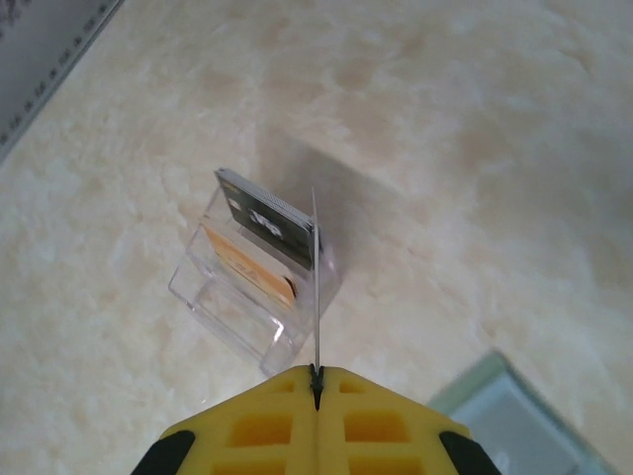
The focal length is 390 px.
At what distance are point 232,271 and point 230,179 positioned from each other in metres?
0.098

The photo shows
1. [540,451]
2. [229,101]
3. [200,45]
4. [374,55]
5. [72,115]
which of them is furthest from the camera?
[72,115]

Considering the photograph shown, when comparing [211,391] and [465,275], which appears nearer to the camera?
[465,275]

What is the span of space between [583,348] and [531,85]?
0.652 ft

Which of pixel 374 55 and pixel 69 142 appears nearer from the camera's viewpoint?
pixel 374 55

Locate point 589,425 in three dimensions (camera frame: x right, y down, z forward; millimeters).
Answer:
(168, 113, 237)

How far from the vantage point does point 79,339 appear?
0.377 m

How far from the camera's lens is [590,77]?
0.950 ft

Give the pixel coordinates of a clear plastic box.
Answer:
(247,287)

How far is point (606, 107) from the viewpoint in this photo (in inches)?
11.04

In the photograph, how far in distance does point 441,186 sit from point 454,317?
0.101m

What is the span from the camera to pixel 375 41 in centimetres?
35.9

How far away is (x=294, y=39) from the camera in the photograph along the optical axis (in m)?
0.390

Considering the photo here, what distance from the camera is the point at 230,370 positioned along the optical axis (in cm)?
32.0

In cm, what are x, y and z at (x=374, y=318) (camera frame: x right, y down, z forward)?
(4.4, 5.8, 29.5)

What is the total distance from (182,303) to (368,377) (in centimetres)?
17.8

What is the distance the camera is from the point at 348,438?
0.070m

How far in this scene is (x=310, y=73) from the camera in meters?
0.373
